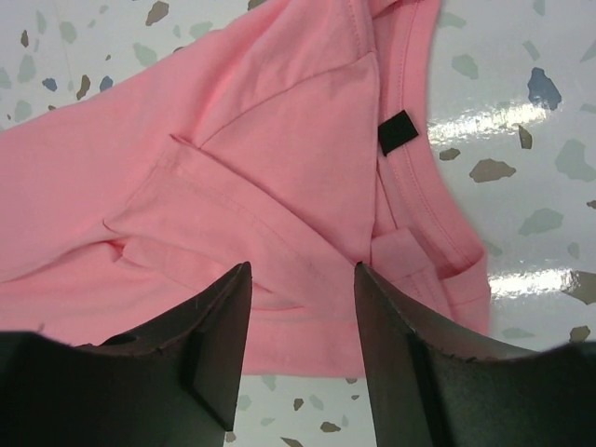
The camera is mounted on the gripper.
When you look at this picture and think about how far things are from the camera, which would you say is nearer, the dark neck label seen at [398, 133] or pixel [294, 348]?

The dark neck label seen at [398, 133] sits closer.

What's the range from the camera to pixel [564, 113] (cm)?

The depth is 17.5 cm.

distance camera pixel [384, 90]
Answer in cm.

That's 20.1 cm.

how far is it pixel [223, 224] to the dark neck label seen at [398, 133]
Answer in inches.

roughly 4.9 in

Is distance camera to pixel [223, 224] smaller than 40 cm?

yes

